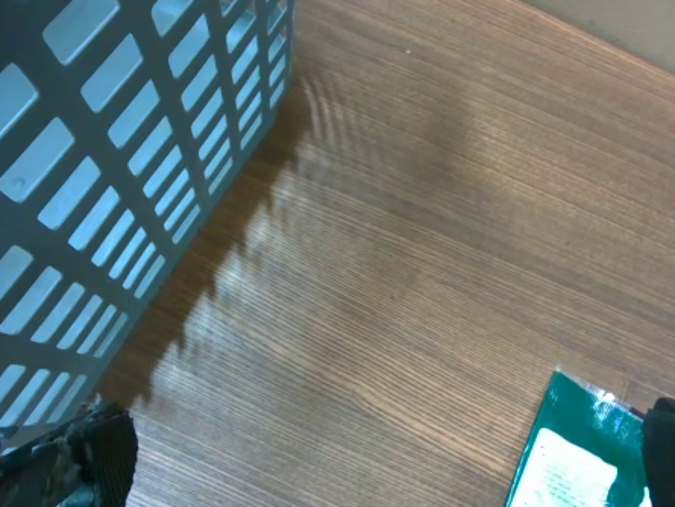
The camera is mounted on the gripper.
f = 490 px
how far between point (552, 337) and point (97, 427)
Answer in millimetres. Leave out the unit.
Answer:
309
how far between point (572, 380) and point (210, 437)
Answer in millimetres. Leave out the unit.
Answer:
237
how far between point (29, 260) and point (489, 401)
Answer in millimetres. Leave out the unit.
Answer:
262
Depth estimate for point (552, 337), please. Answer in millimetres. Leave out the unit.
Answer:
328
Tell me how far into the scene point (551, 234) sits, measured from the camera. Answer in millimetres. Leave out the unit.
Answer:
356
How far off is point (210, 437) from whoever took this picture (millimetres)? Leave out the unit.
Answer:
307
